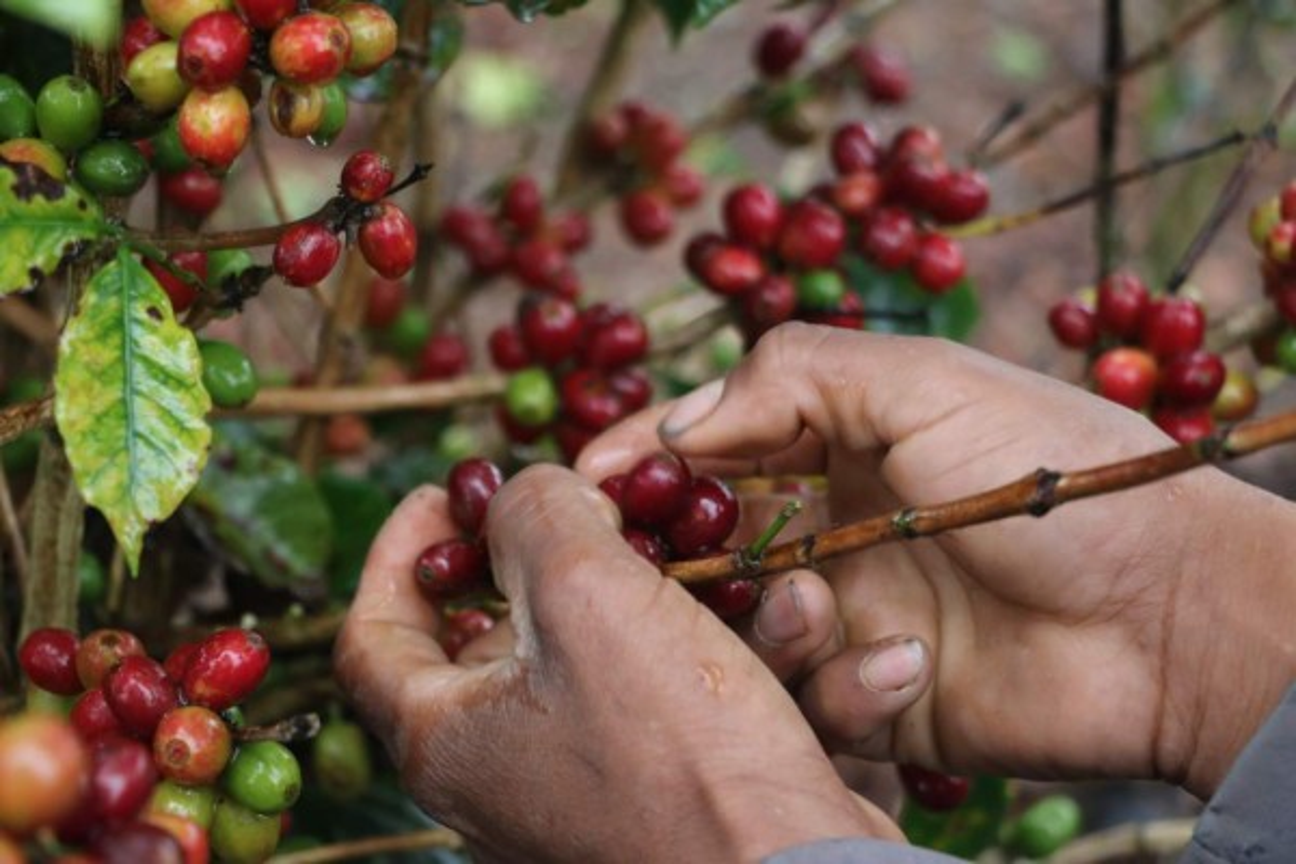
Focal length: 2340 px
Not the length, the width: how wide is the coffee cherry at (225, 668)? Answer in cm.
1.2 centimetres

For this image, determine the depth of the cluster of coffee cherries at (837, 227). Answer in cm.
50.4 centimetres

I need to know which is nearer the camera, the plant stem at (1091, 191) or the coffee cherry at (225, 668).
The coffee cherry

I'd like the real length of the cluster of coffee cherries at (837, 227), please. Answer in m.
0.065 metres

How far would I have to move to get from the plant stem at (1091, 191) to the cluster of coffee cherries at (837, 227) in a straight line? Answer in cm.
5.5 centimetres

